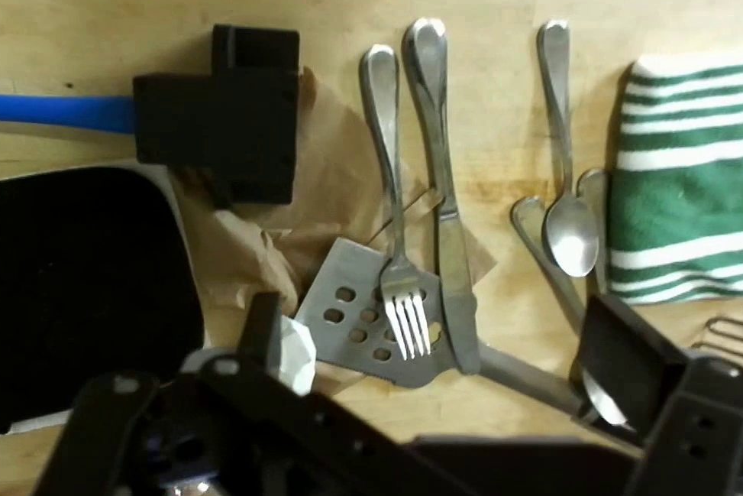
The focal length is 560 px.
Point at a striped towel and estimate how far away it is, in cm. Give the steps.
Location: (706, 228)
Edge pixels: (707, 55), (707, 297)
Size in pixels = 297 - 55 = 242 px
Physical size ~ 16.8 cm
Depth = focal length * physical size / size in pixels = 560 * 16.8 / 242 = 38.9 cm
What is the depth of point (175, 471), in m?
0.114
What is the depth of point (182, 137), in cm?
30.0
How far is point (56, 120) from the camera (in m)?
0.307
